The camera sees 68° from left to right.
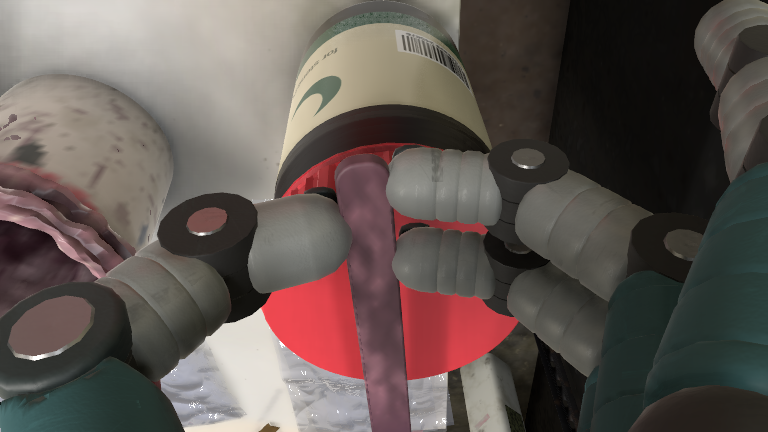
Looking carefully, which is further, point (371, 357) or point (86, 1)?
point (86, 1)

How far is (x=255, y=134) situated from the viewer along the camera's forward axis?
354mm

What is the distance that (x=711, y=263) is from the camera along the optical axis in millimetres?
62

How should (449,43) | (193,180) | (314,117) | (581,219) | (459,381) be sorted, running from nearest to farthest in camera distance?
(581,219) → (314,117) → (449,43) → (193,180) → (459,381)

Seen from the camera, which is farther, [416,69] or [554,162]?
[416,69]

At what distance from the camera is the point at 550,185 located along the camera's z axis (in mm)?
107

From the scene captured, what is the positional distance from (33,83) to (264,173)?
5.42 inches

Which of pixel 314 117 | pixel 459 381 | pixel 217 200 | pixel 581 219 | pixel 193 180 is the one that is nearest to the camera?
pixel 581 219

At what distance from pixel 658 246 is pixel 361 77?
159 millimetres

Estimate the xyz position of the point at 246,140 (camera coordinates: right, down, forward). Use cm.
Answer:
(-8.7, -4.8, 35.7)

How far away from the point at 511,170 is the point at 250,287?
0.059 m

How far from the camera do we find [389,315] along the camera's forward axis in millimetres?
149

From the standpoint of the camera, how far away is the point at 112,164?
290mm

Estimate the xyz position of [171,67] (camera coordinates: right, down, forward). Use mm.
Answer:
(-122, -85, 325)

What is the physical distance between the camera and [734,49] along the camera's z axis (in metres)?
0.101

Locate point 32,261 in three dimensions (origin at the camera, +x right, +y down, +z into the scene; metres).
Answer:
(-0.214, 0.028, 0.344)

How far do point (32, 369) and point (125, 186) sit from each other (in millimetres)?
221

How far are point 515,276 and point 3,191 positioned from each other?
0.684 ft

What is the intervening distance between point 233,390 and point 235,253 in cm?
45.3

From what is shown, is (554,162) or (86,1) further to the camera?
(86,1)

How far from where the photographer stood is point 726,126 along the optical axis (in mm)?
91

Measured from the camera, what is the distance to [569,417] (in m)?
1.056

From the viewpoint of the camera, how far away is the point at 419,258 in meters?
0.130
